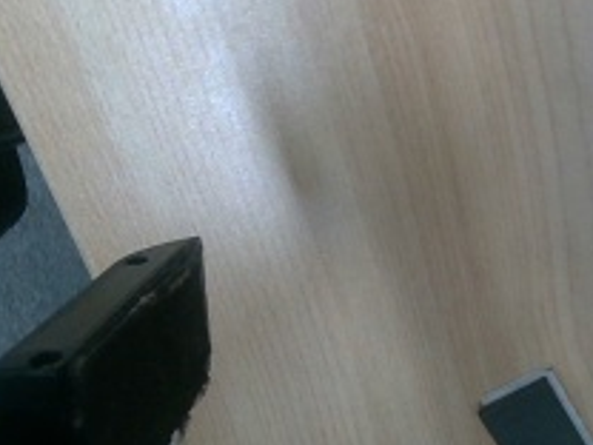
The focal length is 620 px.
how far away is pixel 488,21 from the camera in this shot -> Roughly 12.4 centimetres from the viewpoint.
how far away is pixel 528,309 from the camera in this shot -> Roughly 14.2 centimetres from the viewpoint.
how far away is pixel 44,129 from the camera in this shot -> Roughly 14.4 centimetres from the viewpoint.
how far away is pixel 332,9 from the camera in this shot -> Roughly 12.8 centimetres from the viewpoint.
